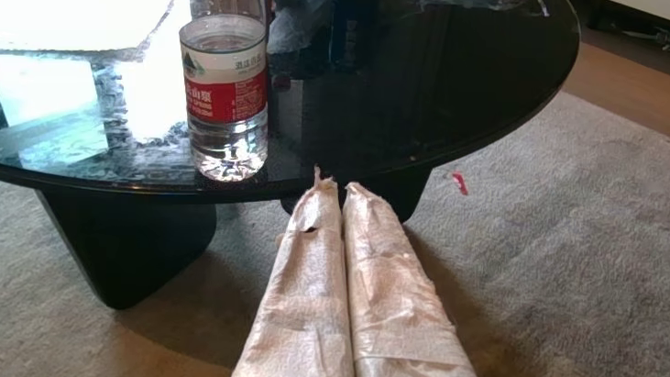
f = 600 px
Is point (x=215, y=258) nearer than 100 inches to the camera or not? yes
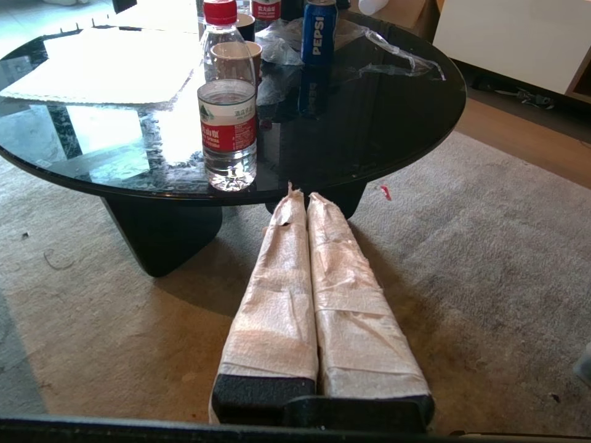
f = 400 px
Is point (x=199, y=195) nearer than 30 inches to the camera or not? yes
